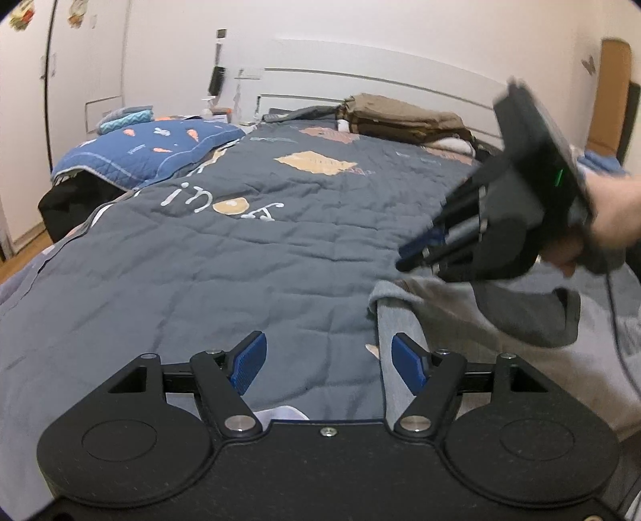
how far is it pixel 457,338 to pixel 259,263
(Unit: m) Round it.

It comes to 0.24 metres.

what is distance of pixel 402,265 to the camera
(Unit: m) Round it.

It's roughly 0.30 metres from the lens.

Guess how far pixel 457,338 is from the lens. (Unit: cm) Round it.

Around 27 centimetres.

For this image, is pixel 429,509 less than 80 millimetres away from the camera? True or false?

true

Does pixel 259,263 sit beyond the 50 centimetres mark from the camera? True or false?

false

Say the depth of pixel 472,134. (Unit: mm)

Close to 1559 millimetres.

